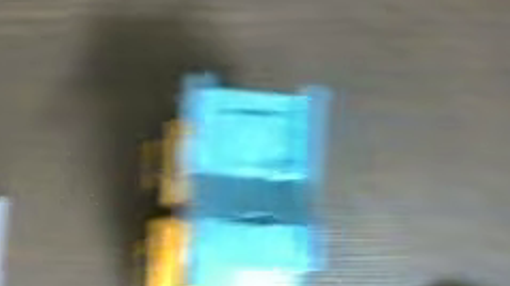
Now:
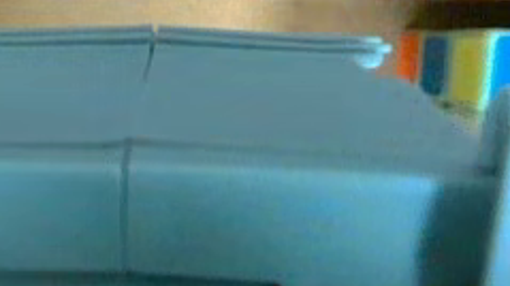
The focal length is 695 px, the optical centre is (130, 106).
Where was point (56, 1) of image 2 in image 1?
out of view
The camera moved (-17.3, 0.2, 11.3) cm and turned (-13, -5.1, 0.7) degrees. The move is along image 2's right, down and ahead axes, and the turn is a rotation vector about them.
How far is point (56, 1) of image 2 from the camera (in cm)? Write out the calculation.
In image 1: out of view, so can't triangulate
Depth ≈ 20.9 cm
